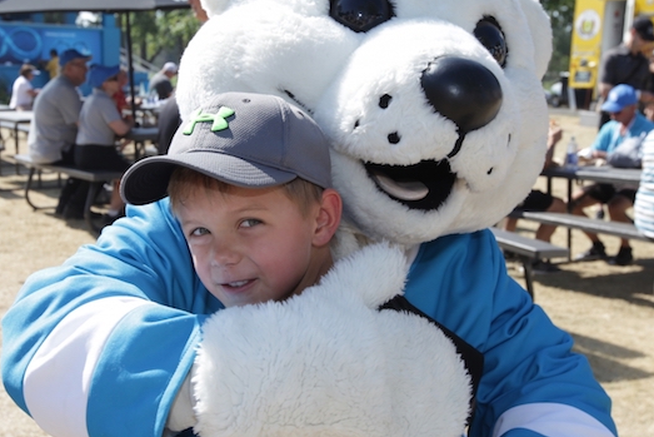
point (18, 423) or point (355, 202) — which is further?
point (18, 423)

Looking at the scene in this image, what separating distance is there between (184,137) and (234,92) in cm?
16

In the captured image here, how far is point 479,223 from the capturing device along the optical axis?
147cm

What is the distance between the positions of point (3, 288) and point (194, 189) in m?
5.00

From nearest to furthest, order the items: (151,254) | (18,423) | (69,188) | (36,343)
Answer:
(36,343), (151,254), (18,423), (69,188)

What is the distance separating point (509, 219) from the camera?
696 centimetres

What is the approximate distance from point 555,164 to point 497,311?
5.80 metres

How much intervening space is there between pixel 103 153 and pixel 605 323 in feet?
16.3

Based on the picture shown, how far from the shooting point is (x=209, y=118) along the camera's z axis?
119 centimetres

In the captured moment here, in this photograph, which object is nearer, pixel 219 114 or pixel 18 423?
pixel 219 114

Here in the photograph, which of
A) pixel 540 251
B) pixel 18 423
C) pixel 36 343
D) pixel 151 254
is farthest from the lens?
pixel 540 251

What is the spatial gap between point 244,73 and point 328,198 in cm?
27

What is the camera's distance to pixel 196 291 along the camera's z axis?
1.33 meters

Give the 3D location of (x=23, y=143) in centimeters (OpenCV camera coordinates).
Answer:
(-578, -143, 1535)

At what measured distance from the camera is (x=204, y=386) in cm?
97

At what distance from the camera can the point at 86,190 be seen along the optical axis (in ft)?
28.4

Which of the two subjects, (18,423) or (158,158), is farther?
(18,423)

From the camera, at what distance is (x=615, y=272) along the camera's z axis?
7023 millimetres

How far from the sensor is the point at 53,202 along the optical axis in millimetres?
9533

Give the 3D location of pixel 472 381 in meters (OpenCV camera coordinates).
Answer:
(0.20, 0.22, 1.15)

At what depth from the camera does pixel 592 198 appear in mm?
7263

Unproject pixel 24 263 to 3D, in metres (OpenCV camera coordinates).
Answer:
(-2.43, 0.36, 6.49)

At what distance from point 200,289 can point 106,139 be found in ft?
23.3
